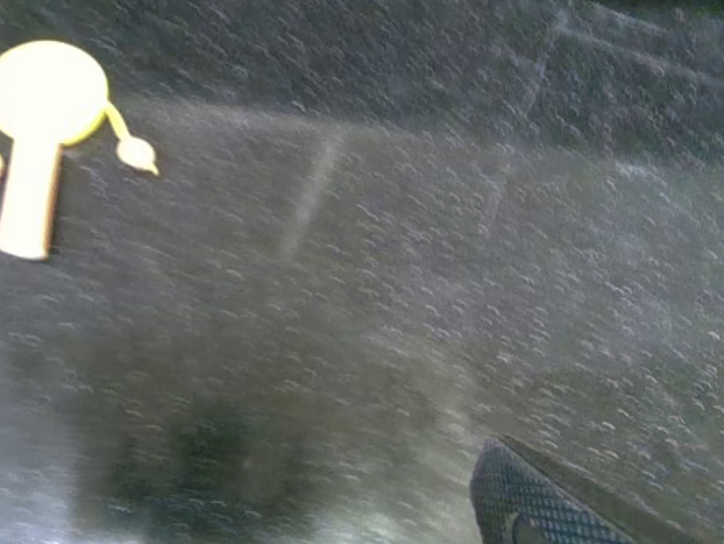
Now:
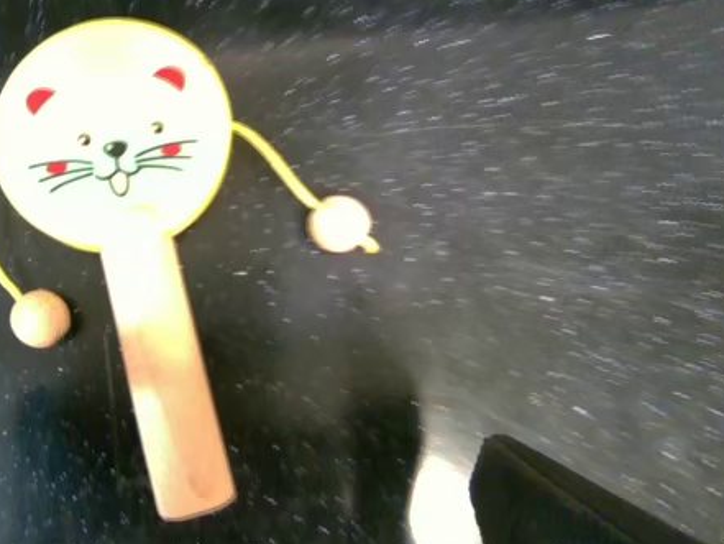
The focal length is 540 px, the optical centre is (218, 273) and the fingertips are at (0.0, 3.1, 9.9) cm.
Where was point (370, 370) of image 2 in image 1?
[132, 226]
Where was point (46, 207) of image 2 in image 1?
[3, 114]
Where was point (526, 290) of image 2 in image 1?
[228, 211]
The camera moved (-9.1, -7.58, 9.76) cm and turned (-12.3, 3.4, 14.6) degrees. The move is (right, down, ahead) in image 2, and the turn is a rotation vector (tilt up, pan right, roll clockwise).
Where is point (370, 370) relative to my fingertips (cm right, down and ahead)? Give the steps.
In image 1: (132, 226)
Lens distortion: small
With the camera's turn undone = (132, 226) rotated by (12.3, -3.4, -14.6) degrees = (70, 134)
Shift in x = 70 - 370 = -300 px
Pixels from centre = 70 - 218 = -148 px
Depth = (focal length * move right - pixels from centre * move ahead) / shift = (540 * (-9.1) - (-148) * 9.76) / (-300) = (-4914 - (-1444.48)) / (-300) = -3469.52 / (-300) = 11.6 cm
Right of the camera = (x - centre x) * depth / focal length = (370 - 218) * 11.6 / 540 = 3.3 cm
Down from the camera = (y - centre y) * depth / focal length = (370 - 273) * 11.6 / 540 = 2.1 cm
Offset = (right, down, depth) - fingertips = (3.3, 2.1, 11.6) - (0.0, 3.1, 9.9) = (3.3, -1.0, 1.7) cm
Between the fingers? no
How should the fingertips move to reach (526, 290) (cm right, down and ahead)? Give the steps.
In image 1: (228, 211)
Lens distortion: small
With the camera's turn undone = (228, 211) rotated by (12.3, -3.4, -14.6) degrees = (164, 93)
Shift in x = 164 - 526 = -362 px
Pixels from centre = 164 - 218 = -54 px
Depth = (focal length * move right - pixels from centre * move ahead) / shift = (540 * (-9.1) - (-54) * 9.76) / (-362) = (-4914 - (-527.04)) / (-362) = -4386.96 / (-362) = 12.1 cm
Right of the camera = (x - centre x) * depth / focal length = (526 - 218) * 12.1 / 540 = 6.9 cm
Down from the camera = (y - centre y) * depth / focal length = (290 - 273) * 12.1 / 540 = 0.4 cm
Offset = (right, down, depth) - fingertips = (6.9, 0.4, 12.1) - (0.0, 3.1, 9.9) = (6.9, -2.7, 2.2) cm
Between the fingers? no
